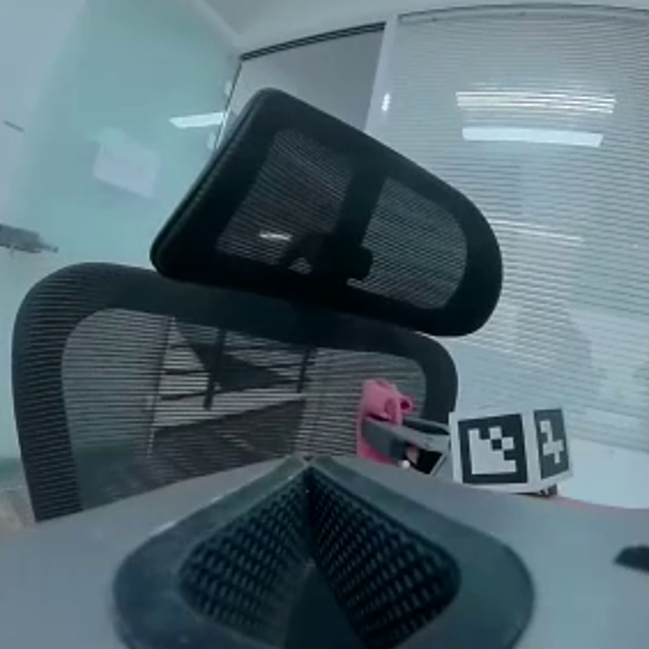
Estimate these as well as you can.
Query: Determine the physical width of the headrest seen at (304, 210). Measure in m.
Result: about 0.172 m
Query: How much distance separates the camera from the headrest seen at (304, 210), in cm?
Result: about 29.0 cm
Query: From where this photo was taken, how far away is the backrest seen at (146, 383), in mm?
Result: about 289 mm
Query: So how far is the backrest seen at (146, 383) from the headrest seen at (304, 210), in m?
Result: about 0.207 m
